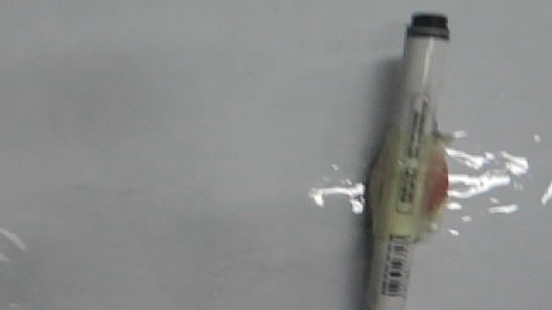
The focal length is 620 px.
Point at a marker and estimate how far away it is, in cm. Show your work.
Position in the image: (408, 189)
Edges: (368, 192), (446, 194)
Size in the image = sqrt((446 - 368)^2 + (194 - 192)^2) = 78 px
True size: about 3.0 cm
Distance from the camera = focal length * true size / size in the image = 620 * 3.0 / 78 = 23.8 cm
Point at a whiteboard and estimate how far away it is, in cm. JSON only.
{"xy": [120, 106], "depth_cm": 24.5}
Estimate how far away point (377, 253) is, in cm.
23.3
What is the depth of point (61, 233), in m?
0.25
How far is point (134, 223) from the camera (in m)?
0.25
